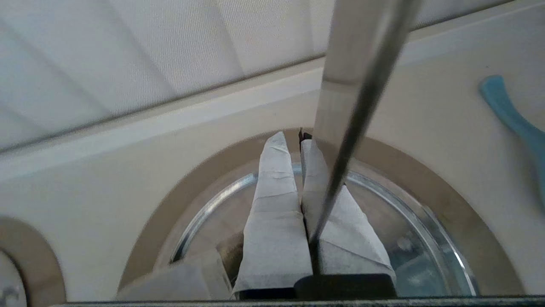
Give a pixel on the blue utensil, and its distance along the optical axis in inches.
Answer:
<511, 115>, 9.8 inches
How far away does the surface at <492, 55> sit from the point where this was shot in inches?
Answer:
about 11.1 inches
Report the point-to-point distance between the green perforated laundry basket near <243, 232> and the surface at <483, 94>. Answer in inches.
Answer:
I don't see any green perforated laundry basket in this image.
